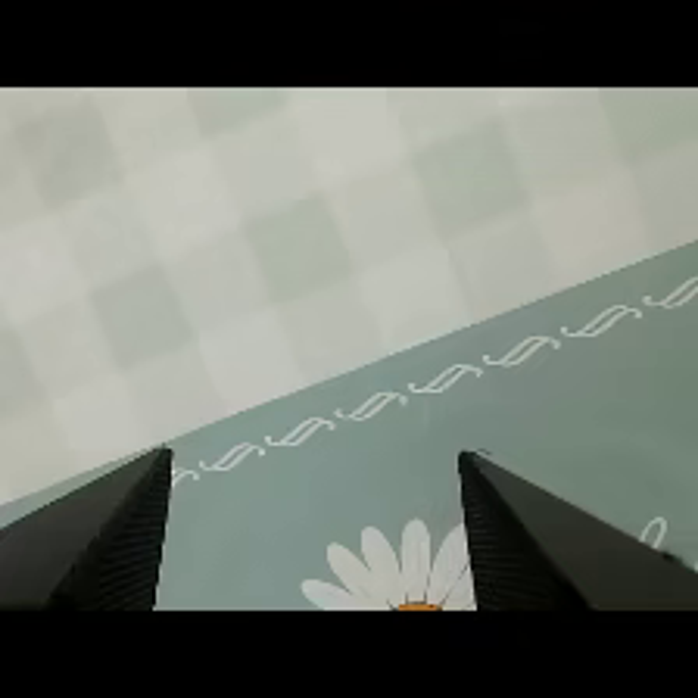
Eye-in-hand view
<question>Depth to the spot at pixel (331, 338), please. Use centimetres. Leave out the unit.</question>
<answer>33.5</answer>
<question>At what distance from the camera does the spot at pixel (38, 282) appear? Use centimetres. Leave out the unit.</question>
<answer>34.5</answer>
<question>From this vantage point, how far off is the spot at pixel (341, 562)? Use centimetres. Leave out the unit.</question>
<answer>35.2</answer>
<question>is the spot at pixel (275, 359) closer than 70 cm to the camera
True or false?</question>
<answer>true</answer>
